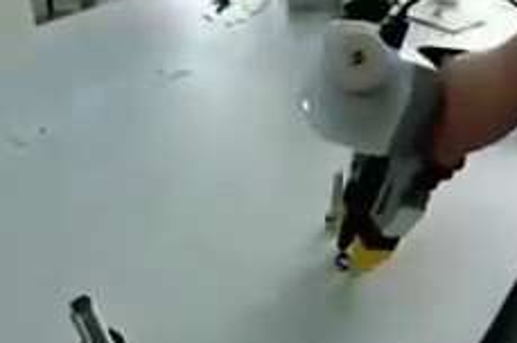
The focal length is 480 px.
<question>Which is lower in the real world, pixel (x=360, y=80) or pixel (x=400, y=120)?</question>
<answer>Pixel (x=400, y=120).</answer>
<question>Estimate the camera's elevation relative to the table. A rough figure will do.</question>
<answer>30 cm.</answer>
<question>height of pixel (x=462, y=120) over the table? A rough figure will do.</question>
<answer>16 cm.</answer>
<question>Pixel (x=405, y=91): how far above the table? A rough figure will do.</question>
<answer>18 cm.</answer>
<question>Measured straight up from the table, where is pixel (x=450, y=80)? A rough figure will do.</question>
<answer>18 cm.</answer>
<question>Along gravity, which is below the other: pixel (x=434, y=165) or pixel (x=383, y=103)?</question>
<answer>Pixel (x=434, y=165).</answer>
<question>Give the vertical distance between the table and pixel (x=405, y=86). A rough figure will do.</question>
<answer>18 cm.</answer>
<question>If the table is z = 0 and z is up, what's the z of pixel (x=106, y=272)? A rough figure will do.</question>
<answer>0 cm.</answer>
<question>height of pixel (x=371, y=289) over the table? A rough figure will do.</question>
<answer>0 cm.</answer>
